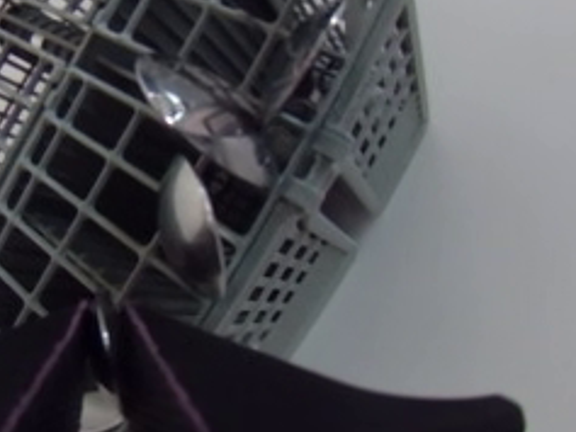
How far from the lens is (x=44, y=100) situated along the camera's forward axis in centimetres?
13.5

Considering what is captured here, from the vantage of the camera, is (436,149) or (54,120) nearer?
(54,120)

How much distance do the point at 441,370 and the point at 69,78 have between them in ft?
0.574

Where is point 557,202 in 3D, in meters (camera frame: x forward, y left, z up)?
(0.210, -0.114, 0.003)

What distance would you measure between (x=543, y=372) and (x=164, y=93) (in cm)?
18.3

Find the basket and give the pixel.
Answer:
[6,146]

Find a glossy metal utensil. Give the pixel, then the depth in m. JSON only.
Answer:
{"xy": [185, 231], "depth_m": 0.113}

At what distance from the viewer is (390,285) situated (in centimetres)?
22.5

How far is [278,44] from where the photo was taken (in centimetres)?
12.8

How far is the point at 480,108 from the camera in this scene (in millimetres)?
224

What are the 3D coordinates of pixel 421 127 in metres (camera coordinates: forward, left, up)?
(0.219, -0.056, 0.034)

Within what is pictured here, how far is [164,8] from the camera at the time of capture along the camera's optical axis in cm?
13.5

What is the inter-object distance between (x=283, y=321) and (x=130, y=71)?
93 millimetres

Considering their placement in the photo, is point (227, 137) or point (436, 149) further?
point (436, 149)

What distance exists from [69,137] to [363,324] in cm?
14.3

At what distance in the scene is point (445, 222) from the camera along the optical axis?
0.728 feet

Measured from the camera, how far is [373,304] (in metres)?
0.225

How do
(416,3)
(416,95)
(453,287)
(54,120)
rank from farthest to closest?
1. (416,3)
2. (453,287)
3. (416,95)
4. (54,120)

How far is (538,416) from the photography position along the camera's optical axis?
0.198 meters
